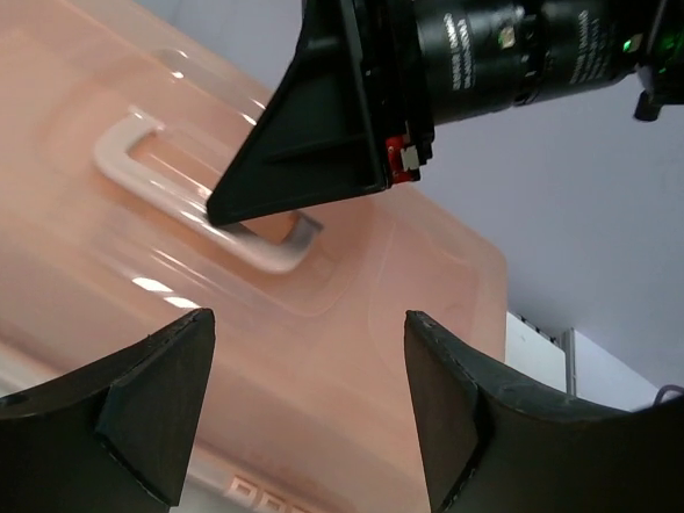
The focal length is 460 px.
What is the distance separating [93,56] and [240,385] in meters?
0.20

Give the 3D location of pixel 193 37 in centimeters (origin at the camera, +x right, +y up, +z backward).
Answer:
(-20.5, 30.1, -62.4)

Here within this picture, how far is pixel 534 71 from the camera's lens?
0.20 m

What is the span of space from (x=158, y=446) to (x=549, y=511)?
3.16 inches

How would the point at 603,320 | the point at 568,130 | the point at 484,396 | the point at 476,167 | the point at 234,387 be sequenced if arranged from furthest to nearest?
the point at 603,320, the point at 476,167, the point at 568,130, the point at 234,387, the point at 484,396

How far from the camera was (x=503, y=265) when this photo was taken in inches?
12.79

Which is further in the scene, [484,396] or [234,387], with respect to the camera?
[234,387]

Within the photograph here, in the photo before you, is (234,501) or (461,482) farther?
(234,501)

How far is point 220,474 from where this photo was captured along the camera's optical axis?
23.6 centimetres

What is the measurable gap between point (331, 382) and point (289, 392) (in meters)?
0.02

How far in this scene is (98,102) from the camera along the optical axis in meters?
0.23

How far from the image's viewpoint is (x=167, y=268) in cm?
20.3

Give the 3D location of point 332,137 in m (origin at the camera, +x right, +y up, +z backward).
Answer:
(-0.004, 0.050, -0.195)

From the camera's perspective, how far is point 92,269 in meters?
0.19

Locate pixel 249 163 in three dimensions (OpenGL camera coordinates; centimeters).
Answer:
(-4.1, 4.1, -20.0)

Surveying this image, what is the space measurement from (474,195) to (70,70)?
528 mm

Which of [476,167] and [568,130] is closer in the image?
[568,130]

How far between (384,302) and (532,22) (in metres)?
0.14

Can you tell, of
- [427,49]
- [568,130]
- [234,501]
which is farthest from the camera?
[568,130]

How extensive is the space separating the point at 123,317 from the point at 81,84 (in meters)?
0.13

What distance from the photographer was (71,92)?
0.739 feet

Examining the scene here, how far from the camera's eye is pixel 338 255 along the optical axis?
0.25m

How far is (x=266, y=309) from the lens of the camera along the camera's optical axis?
0.21m
